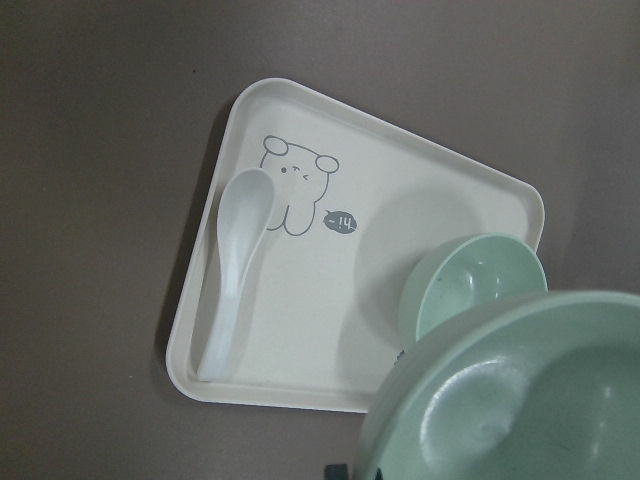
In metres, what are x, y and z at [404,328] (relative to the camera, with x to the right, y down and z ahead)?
(0.063, 0.064, 0.348)

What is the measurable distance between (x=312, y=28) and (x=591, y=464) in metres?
0.29

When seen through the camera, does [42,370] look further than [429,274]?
No

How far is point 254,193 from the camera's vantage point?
298mm

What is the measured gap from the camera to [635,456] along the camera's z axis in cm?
18.7

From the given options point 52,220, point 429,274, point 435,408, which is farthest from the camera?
point 429,274

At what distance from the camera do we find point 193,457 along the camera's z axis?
322 mm

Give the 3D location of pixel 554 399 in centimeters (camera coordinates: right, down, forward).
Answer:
(10.0, 6.7, 19.8)

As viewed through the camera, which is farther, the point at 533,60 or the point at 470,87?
the point at 533,60

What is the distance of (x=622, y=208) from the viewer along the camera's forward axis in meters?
0.50

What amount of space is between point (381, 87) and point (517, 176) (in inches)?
6.47

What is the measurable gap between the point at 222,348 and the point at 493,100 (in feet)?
0.99

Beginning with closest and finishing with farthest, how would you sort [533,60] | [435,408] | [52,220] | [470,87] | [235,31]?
[435,408], [52,220], [235,31], [470,87], [533,60]

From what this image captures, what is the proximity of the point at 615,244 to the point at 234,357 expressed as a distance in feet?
1.41

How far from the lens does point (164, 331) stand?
0.990 ft

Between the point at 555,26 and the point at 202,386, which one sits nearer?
the point at 202,386

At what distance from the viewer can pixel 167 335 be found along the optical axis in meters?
0.30

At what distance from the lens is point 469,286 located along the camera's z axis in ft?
1.30

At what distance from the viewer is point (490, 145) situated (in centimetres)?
40.6

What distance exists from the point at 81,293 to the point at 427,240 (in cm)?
25.9

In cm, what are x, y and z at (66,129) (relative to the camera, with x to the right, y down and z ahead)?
(-14.3, -6.4, 26.2)

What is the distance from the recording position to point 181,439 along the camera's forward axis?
0.32m

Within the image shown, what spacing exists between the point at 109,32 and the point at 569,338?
28.2 centimetres
